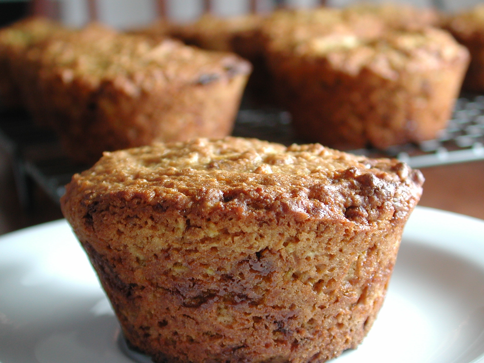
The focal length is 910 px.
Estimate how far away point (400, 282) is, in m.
0.214
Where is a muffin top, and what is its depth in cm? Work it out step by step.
Pixel: (249, 181)
Edges: (76, 175), (419, 186)
Size in pixels = √((419 - 76)² + (186 - 175)²) = 343 px
Actual size ≈ 6.9 cm
Distance = focal length × actual size / size in pixels = 910 × 6.9 / 343 = 18.3 cm
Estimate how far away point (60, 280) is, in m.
0.216
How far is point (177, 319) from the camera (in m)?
0.186
